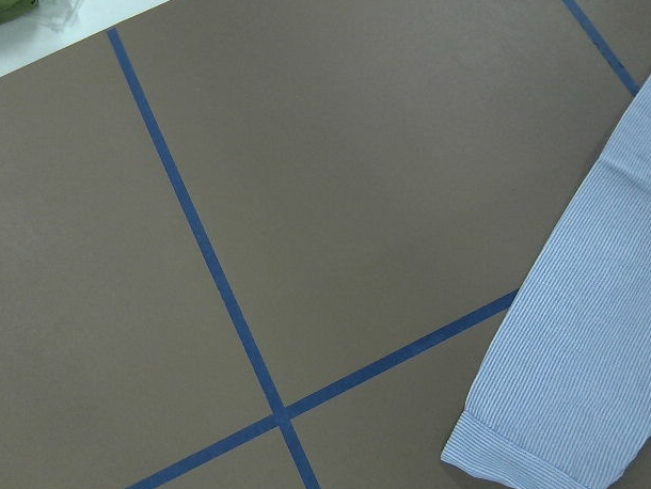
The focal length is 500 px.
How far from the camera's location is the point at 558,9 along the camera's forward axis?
18.29 inches

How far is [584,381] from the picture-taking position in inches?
14.95

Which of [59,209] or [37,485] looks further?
[59,209]

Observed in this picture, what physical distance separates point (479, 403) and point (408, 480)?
3.13 inches

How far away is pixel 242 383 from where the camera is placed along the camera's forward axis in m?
0.39

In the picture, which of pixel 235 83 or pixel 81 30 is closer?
pixel 235 83

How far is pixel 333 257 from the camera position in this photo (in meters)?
0.42

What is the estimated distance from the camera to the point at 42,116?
46.2cm

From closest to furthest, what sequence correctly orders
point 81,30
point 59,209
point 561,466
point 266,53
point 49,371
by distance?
point 561,466, point 49,371, point 59,209, point 266,53, point 81,30

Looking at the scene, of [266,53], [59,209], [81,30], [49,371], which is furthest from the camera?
[81,30]

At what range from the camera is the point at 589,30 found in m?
0.46

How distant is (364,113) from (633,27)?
261mm

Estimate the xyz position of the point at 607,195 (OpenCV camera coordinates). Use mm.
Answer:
(237, -41, 417)

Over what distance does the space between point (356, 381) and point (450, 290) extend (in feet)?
0.34

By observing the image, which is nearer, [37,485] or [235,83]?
[37,485]

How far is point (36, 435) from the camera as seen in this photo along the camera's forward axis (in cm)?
39.0

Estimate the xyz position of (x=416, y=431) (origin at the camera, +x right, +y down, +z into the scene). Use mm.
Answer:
(70, 143, 379)

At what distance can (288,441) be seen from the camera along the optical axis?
38.1cm

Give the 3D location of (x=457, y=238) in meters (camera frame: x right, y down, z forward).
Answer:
(0.110, -0.005, 0.415)

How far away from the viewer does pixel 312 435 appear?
0.38m

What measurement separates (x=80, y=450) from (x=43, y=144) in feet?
0.89

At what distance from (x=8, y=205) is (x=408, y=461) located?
1.329 ft

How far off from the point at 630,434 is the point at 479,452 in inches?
4.46
